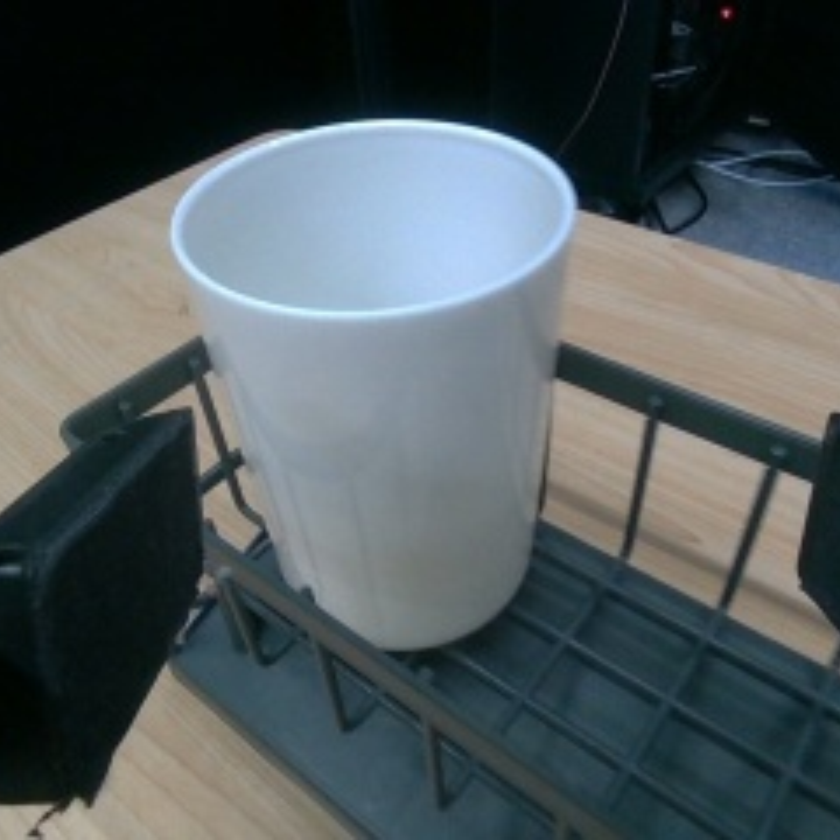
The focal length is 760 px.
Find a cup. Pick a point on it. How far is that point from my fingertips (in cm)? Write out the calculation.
Where the fingertips would meet: at (485, 463), depth ≈ 11.2 cm
Cup: at (372, 236), depth ≈ 17.6 cm
Forward = object depth - fingertip depth = 17.6 - 11.2 = 6.4 cm
Right of the fingertips ≈ -2.1 cm
Down from the fingertips ≈ -4.9 cm
Total distance = √(forward² + right² + down²) = √(6.4² + (-2.1)² + (-4.9)²) = 8.3 cm
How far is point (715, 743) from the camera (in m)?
0.17
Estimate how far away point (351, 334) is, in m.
0.11
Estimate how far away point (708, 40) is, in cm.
159.5
